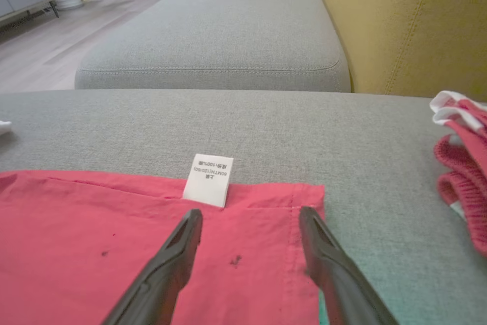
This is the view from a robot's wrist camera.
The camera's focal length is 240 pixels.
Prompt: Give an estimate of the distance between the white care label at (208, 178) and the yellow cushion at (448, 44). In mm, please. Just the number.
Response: 381

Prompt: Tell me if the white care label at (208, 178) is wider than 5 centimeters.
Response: No.

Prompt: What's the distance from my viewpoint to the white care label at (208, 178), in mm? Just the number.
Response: 153

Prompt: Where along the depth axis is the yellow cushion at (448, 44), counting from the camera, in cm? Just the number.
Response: 30.7

